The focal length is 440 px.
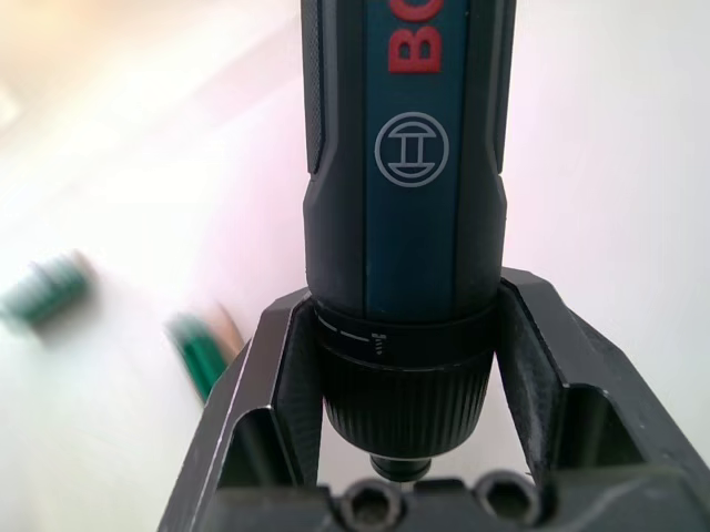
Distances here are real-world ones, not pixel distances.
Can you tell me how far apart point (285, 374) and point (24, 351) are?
0.206 m

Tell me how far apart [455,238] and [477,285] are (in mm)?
10

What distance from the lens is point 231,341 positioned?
177mm

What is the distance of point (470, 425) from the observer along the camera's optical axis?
0.089m

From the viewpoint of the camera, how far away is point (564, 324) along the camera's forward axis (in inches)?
2.66

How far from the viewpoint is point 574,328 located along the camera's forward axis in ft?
0.220

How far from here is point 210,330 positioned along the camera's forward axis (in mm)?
172

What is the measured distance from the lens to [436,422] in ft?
0.267

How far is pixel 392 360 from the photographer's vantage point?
0.074 m

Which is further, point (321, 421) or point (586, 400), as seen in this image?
point (321, 421)

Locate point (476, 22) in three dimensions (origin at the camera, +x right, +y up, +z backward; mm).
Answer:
(17, 35, -62)

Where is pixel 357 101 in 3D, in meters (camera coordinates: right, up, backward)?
(0.000, 0.024, -0.064)

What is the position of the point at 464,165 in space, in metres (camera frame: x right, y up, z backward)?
(0.016, 0.015, -0.066)

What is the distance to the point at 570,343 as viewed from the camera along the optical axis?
6.5 centimetres

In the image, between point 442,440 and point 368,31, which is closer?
point 368,31

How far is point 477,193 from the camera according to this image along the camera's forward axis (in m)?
0.068

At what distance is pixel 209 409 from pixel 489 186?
55 millimetres

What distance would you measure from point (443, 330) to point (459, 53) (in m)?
0.043

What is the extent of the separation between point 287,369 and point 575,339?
0.044 m

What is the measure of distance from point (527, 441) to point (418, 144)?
0.051 metres
